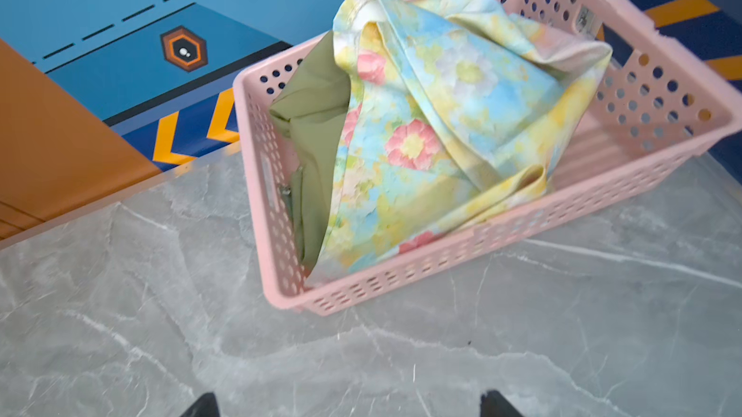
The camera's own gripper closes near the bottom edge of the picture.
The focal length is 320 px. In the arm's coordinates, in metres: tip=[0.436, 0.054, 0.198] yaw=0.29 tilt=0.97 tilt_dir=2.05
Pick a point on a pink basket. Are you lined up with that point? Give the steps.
Pink basket: at (665, 108)
Spot straight below the gripper: (406, 404)
Offset right in the image ≈ 0.220 m
Offset up in the image ≈ 0.187 m
Image right, in the arm's axes = (cos(yaw), sin(yaw)) = (cos(0.29), sin(0.29)) = (0.958, 0.286)
Image up, in the arm's axes = (-sin(yaw), cos(yaw)) = (-0.286, 0.958)
Move = offset right × image right + offset up × image up = 0.220 × (0.958, 0.286) + 0.187 × (-0.286, 0.958) = (0.157, 0.242) m
Target = tip + move = (0.436, 0.054) + (0.157, 0.242) = (0.593, 0.296) m
Distance to move = √(0.157² + 0.242²) = 0.288 m
Lined up (within 0.02 m)? 0.288 ≥ 0.02, so no
